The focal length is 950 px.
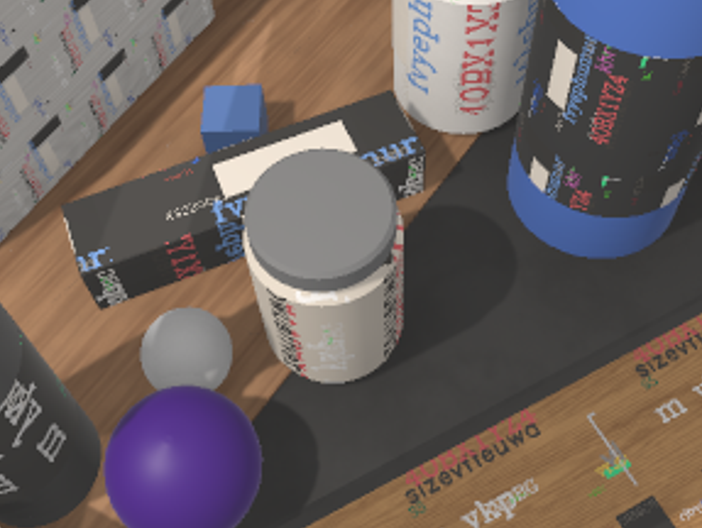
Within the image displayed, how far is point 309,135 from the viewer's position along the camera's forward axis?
1.598 feet

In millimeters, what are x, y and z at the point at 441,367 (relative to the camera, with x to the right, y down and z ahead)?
(43, 49, 469)

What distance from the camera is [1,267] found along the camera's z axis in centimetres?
50.1

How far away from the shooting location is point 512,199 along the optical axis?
50.7 centimetres

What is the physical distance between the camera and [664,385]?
1142 millimetres

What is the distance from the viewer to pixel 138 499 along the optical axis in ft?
1.256

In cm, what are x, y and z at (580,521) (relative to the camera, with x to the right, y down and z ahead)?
(24.7, 27.7, 107.2)

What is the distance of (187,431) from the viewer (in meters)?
0.386

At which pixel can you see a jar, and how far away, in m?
(326,262), 0.372 m

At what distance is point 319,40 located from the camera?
22.38 inches

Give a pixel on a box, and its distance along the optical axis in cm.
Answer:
(6, 8), 42.4 cm

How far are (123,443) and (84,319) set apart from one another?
0.113 meters

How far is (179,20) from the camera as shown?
1.802 feet
